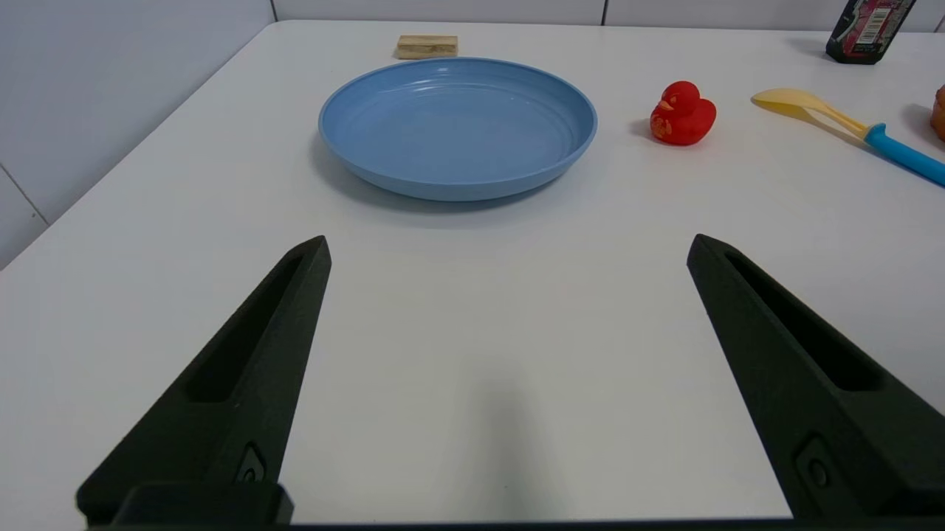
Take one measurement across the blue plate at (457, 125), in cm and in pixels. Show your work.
True size ≈ 19.2 cm
Opposite edges: (319, 129), (596, 129)
Apparent size = 596 - 319 = 277 px
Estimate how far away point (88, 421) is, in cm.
19.4
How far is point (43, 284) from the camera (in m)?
0.253
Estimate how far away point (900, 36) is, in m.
0.565
